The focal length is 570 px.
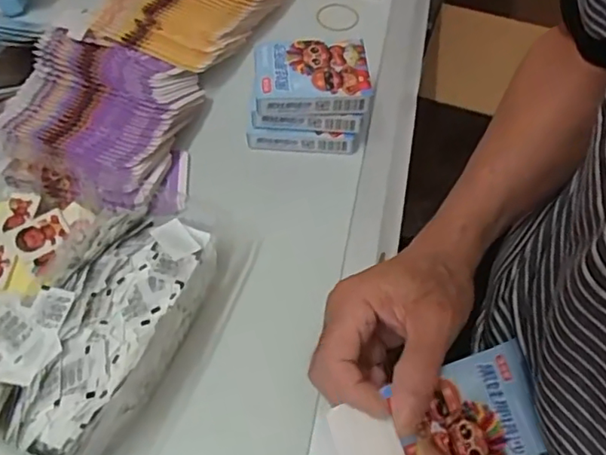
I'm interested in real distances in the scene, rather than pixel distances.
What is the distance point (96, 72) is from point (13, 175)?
11.0 cm

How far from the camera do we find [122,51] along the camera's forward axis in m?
0.505

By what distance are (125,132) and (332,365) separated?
0.838 feet

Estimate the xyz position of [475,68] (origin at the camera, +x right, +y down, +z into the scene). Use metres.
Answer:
(0.323, -0.298, 1.060)

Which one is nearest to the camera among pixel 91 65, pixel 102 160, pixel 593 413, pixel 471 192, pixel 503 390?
pixel 593 413

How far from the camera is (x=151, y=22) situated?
0.531 metres

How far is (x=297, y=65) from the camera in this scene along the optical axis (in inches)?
18.03

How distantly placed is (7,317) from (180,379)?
0.382 feet

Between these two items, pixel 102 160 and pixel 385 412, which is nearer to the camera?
pixel 385 412

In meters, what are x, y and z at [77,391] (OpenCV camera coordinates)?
(-0.129, 0.094, 0.327)

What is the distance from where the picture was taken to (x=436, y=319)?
32.0cm

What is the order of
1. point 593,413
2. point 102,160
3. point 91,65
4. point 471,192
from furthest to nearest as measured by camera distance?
point 91,65 → point 102,160 → point 471,192 → point 593,413

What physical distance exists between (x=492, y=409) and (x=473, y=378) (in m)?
0.020

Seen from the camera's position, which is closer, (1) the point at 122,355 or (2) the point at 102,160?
(1) the point at 122,355

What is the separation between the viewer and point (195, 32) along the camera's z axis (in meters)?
0.522

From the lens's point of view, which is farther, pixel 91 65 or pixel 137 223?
pixel 91 65

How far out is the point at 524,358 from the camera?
1.159 ft

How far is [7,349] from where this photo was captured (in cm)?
34.2

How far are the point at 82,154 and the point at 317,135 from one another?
0.189 metres

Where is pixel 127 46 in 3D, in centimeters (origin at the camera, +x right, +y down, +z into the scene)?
(-16.0, -16.4, 51.4)

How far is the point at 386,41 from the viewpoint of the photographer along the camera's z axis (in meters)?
0.618

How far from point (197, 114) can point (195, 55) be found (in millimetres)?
56

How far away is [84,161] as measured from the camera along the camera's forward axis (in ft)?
1.450
